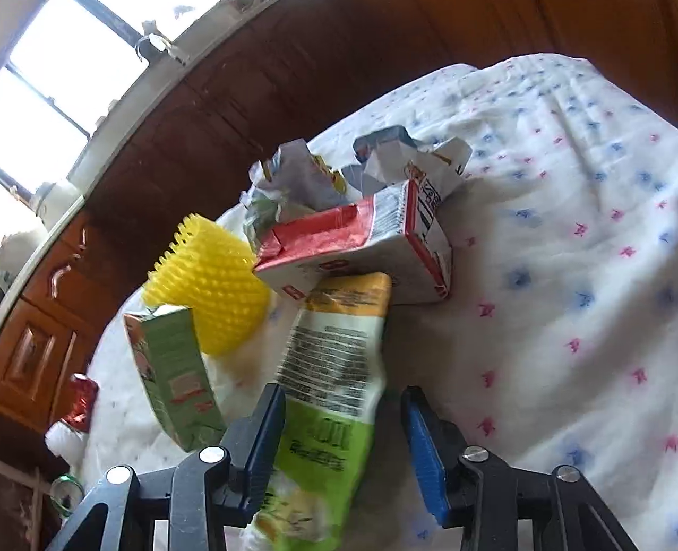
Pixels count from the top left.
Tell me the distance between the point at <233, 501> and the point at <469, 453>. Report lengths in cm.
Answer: about 6.3 cm
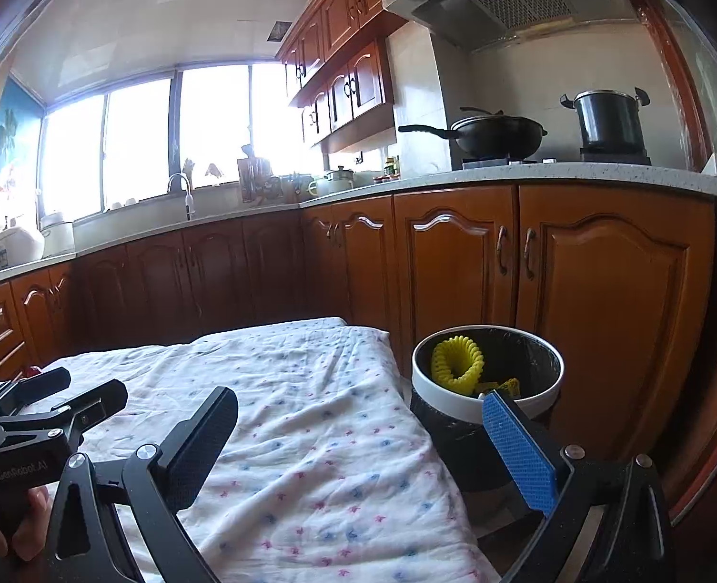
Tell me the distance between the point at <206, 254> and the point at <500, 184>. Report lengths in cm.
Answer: about 144.0 cm
